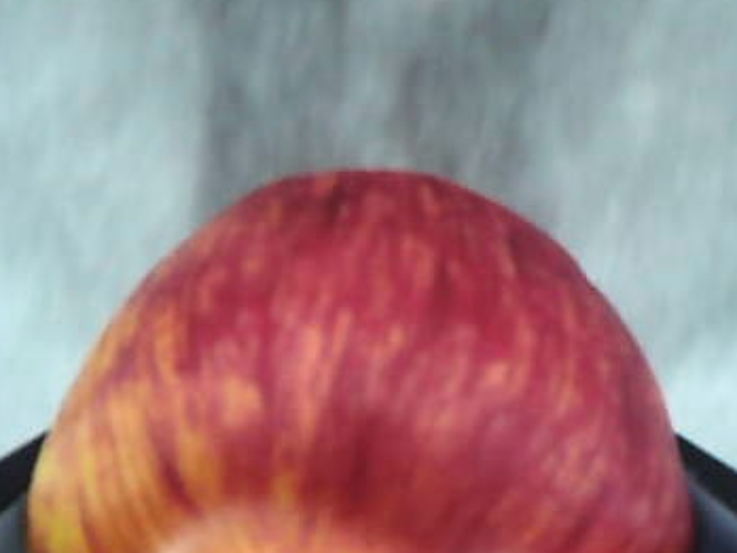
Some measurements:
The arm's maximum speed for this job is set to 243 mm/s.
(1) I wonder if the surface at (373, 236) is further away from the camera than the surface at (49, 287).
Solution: No.
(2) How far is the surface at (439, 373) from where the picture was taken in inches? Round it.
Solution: ~3 in.
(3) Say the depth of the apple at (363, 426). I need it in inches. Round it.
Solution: ~3 in.
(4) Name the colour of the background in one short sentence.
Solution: The background is a pale bluish grey.
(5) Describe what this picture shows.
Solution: A close-up of a rounded, streaky fruit that looks like an apple, with dark parts at the lower left and right edges and a blurry pale grey background.
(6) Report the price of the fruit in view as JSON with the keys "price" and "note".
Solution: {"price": null, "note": "The price can't be told from the photo."}
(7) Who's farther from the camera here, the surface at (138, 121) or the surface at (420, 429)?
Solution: The surface at (138, 121).
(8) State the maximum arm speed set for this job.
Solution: 243 mm/s
